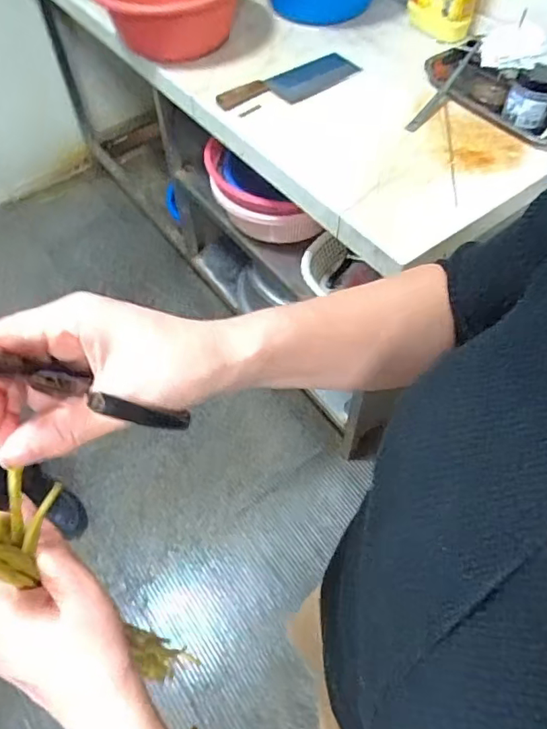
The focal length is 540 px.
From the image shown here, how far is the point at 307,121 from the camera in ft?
3.376

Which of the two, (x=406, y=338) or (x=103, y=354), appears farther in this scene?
(x=406, y=338)

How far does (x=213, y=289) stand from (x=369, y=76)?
2.607ft

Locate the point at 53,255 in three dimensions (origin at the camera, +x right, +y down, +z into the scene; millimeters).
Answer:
(-869, -431, 2100)

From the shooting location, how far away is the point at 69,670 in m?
0.279

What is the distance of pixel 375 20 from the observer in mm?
1155

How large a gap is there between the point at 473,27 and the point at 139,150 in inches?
58.80

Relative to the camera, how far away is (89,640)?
281mm

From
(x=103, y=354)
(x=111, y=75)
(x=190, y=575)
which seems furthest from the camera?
(x=111, y=75)

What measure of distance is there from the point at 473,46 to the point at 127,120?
55.79 inches

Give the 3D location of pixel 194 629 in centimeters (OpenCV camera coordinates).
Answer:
(-18.5, 61.1, 126.9)

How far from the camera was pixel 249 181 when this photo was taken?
1202 mm

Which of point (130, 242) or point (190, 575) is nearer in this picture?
point (190, 575)

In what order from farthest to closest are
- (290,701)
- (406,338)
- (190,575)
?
(190,575)
(290,701)
(406,338)

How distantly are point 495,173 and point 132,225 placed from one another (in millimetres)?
1300

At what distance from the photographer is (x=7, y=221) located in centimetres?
196.7

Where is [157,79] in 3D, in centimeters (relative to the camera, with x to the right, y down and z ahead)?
(-23.9, -58.8, 108.7)

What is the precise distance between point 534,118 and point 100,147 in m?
1.718

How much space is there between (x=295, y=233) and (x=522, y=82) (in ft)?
1.632

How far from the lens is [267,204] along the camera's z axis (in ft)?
3.660

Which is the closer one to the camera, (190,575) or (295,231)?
(295,231)

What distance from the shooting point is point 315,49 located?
1.166 metres

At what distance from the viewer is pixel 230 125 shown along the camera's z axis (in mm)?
988
